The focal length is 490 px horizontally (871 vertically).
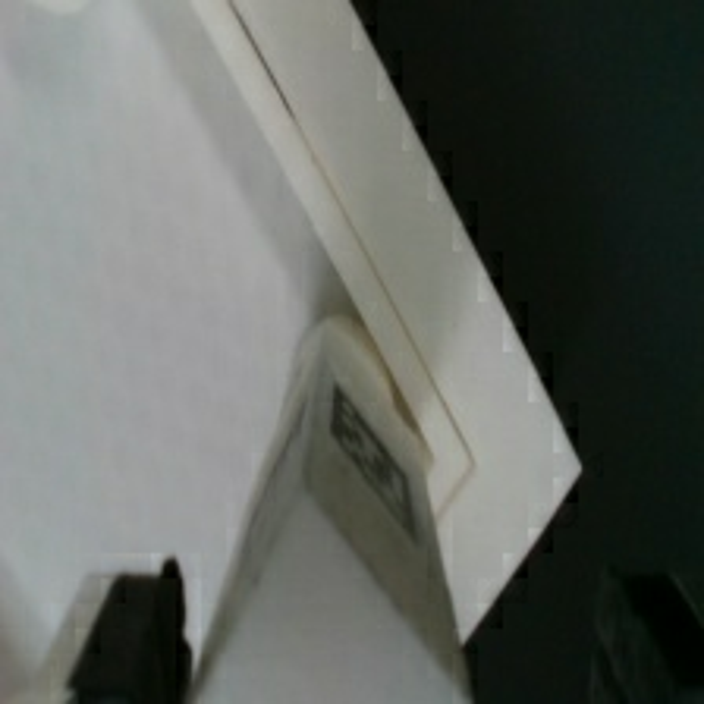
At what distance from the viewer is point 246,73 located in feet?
0.40

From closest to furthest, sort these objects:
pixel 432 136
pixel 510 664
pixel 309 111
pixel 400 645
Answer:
pixel 400 645
pixel 309 111
pixel 432 136
pixel 510 664

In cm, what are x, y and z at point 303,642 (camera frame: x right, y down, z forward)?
(-0.7, 2.2, 6.7)

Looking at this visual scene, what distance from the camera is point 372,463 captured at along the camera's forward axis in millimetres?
93

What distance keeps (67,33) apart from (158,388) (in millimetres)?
64

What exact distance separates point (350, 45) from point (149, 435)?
0.313 feet

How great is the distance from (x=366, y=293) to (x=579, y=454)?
0.267 feet

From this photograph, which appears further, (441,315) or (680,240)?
(680,240)

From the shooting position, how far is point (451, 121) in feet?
0.49

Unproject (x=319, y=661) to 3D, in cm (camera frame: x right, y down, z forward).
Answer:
(-0.5, 2.4, 6.7)

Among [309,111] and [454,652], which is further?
[309,111]

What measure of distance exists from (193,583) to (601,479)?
13.6 centimetres

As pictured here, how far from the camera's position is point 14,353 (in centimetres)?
15.6

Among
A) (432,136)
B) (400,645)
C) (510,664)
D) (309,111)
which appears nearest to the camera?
(400,645)

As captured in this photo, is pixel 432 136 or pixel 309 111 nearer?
pixel 309 111

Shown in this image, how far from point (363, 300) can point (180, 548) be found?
0.08 m

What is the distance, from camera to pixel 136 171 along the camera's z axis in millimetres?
149

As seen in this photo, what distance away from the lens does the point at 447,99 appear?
0.15m

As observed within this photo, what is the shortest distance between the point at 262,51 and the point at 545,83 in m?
0.08

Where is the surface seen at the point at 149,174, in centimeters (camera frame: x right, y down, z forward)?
(-6.2, -2.9, 14.9)

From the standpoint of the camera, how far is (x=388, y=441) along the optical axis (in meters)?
0.11

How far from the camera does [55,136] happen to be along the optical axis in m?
0.15

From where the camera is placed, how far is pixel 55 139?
0.15 meters
